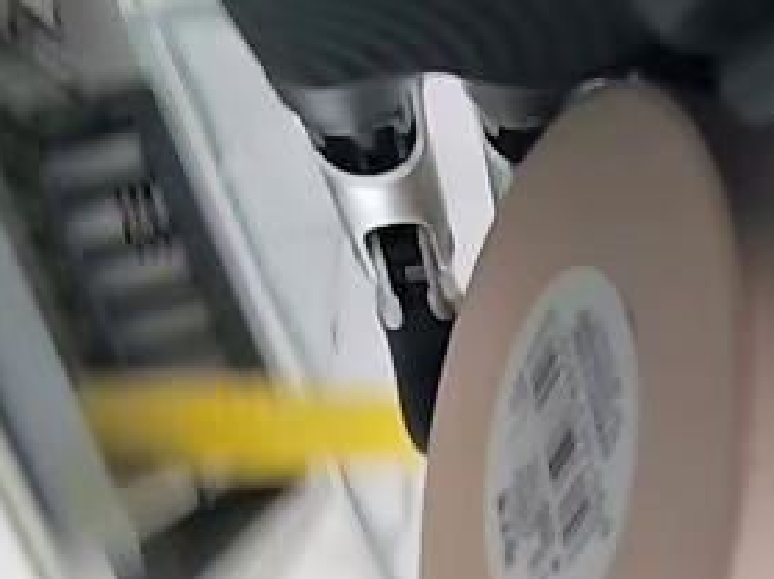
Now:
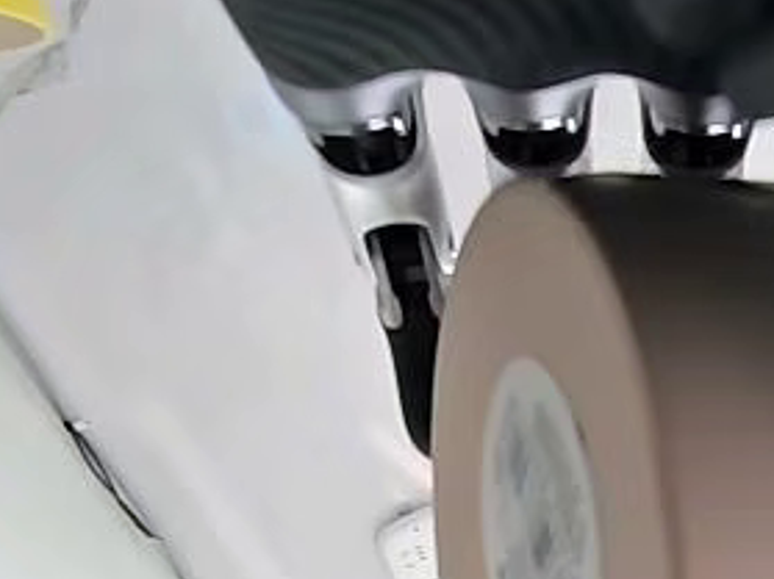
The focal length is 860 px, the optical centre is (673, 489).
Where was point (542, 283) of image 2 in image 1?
moved
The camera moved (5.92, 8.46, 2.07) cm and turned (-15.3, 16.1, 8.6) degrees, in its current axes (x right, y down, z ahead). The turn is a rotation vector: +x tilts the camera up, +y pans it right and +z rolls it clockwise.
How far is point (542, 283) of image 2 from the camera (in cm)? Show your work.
Same point in image 1: it moved, so can't triangulate
Depth by eye ≈ 9.0 cm
